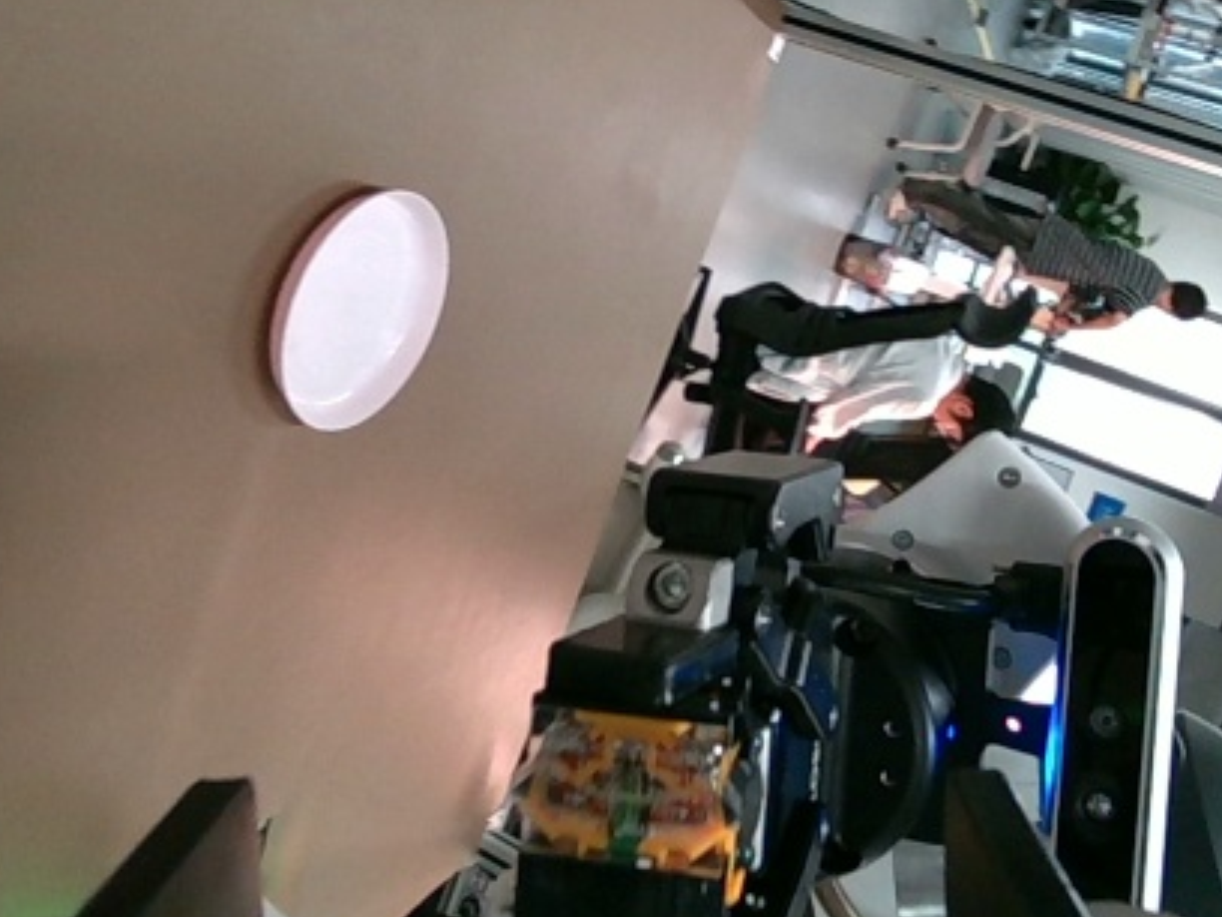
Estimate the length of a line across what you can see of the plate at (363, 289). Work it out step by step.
Physical size ≈ 18.6 cm
Opposite edges: (318, 429), (397, 190)
Apparent size = √((397 - 318)² + (429 - 190)²) = 252 px
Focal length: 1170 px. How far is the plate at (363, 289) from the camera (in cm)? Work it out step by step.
Distance from the camera = focal length · physical size / apparent size = 1170 · 18.6 / 252 = 86.4 cm
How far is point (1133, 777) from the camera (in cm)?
28.4
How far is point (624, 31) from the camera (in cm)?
111.0
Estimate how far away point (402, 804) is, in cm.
127.9
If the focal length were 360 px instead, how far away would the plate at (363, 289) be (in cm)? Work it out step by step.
Distance from the camera = focal length · physical size / apparent size = 360 · 18.6 / 252 = 26.6 cm
